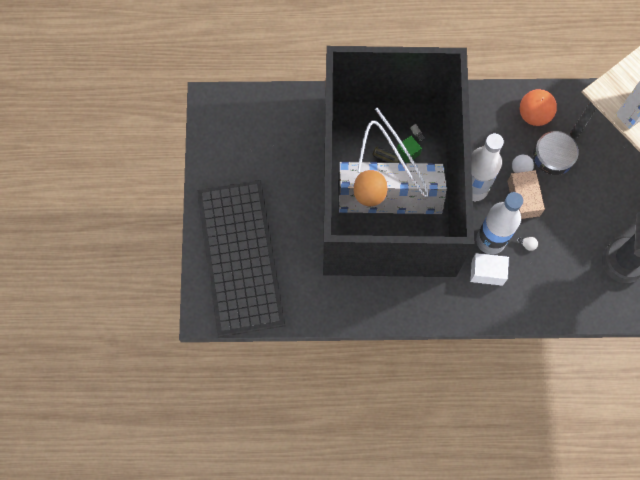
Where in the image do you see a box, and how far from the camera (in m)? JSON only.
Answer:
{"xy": [529, 193], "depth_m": 1.835}

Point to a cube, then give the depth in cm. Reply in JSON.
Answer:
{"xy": [411, 147], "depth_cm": 186.9}

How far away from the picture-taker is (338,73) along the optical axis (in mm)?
1810

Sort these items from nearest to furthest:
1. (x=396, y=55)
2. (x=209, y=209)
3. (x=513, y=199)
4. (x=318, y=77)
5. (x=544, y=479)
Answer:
(x=513, y=199), (x=396, y=55), (x=209, y=209), (x=544, y=479), (x=318, y=77)

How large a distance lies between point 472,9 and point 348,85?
1.163 metres

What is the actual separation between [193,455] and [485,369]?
81.4 centimetres

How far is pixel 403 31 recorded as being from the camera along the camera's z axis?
284.6 centimetres

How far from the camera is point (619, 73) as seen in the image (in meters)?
1.757

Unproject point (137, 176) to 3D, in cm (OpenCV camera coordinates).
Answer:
(-52.6, -18.3, 270.1)

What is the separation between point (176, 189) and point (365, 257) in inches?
43.89

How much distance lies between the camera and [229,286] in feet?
5.917

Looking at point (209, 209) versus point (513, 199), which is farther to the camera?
point (209, 209)

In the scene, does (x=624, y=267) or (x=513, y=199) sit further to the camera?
(x=624, y=267)

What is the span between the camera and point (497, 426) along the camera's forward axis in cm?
249.2

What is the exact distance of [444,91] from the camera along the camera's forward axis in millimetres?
1877

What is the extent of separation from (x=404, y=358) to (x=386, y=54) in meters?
1.054

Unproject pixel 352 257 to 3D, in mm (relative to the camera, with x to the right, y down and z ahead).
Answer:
(59, 32, 1708)

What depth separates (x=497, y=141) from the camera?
5.459 ft

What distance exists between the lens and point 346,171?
1751mm
